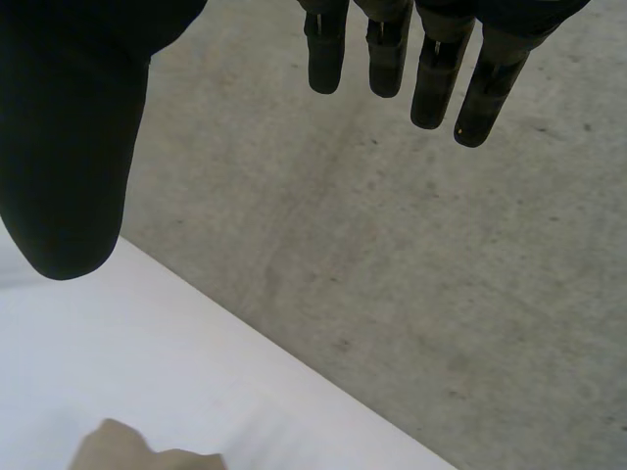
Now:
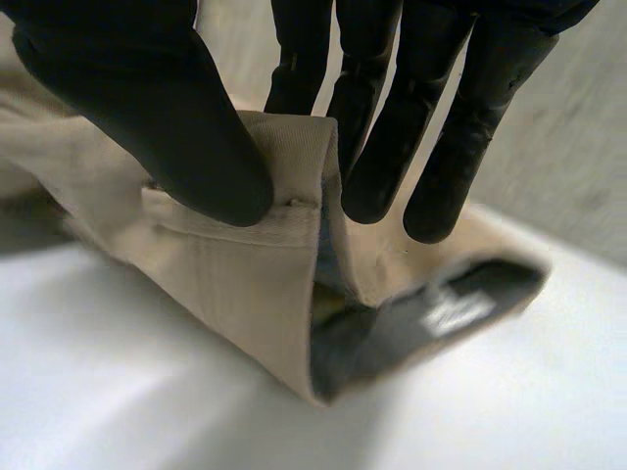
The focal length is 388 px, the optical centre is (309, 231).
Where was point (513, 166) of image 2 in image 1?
[294, 313]
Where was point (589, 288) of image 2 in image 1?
[318, 418]
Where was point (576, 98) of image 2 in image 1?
[334, 272]
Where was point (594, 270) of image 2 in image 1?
[333, 401]
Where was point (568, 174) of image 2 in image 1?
[328, 324]
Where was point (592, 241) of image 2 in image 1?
[342, 376]
